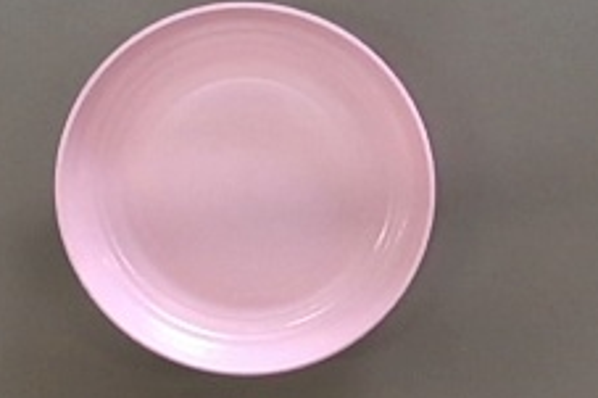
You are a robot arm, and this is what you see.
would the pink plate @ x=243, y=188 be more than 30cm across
No
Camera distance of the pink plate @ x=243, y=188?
556mm, roughly.
